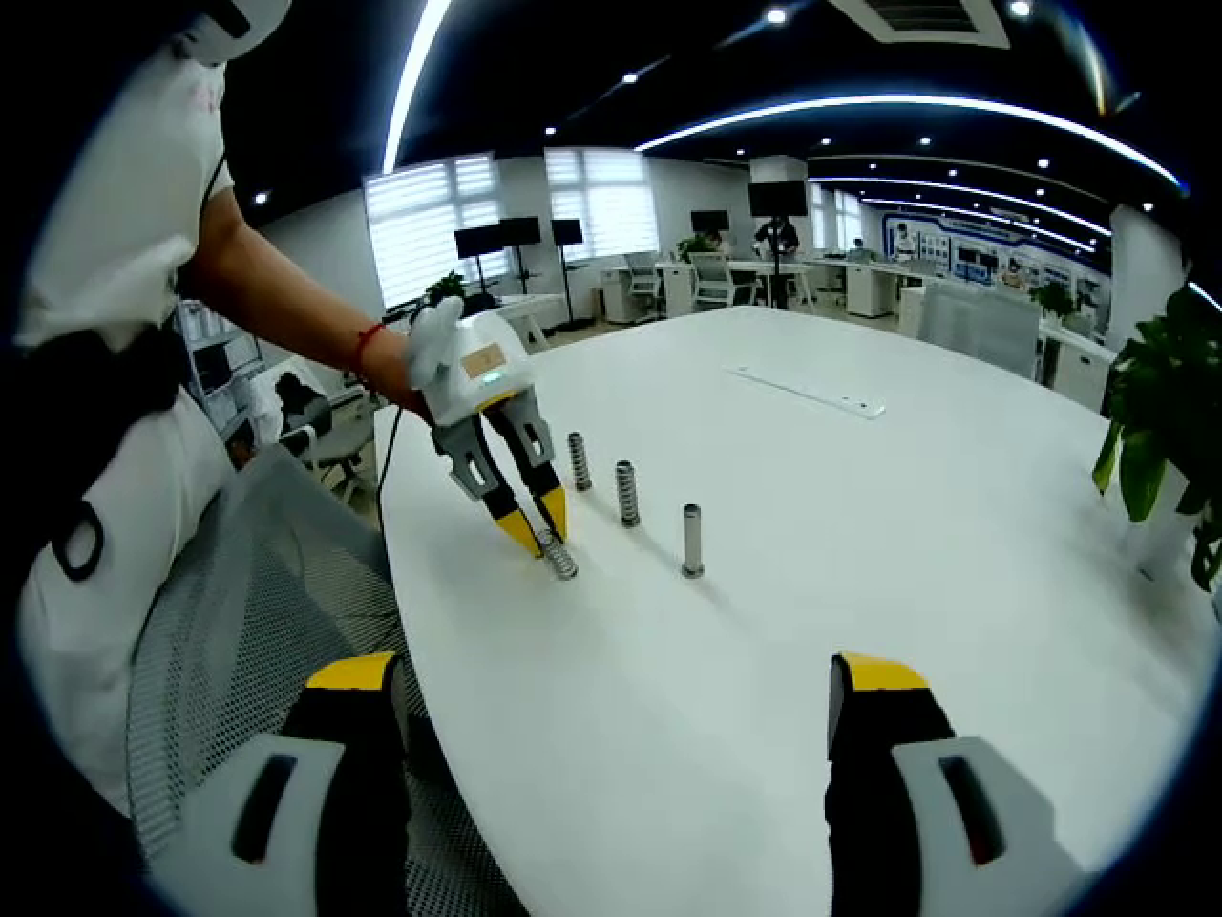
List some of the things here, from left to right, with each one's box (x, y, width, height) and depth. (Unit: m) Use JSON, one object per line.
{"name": "green potted plant", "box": [424, 271, 40, 35], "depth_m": 2.756}
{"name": "black monitor", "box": [454, 224, 52, 34], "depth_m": 3.745}
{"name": "black monitor", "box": [500, 218, 40, 28], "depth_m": 3.942}
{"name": "black monitor", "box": [552, 220, 32, 26], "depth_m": 4.296}
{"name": "silver metal cylinder", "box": [567, 432, 25, 59], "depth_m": 0.405}
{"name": "silver metal cylinder", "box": [615, 460, 25, 67], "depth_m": 0.333}
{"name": "white cabinet", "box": [663, 264, 32, 53], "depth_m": 3.768}
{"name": "green potted plant", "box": [678, 233, 40, 31], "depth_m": 3.819}
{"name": "silver metal cylinder", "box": [682, 504, 23, 75], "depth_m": 0.283}
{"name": "gray mesh chair", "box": [689, 252, 67, 56], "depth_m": 3.486}
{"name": "black monitor", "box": [691, 210, 38, 23], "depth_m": 5.090}
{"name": "black monitor", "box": [748, 181, 60, 37], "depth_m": 2.841}

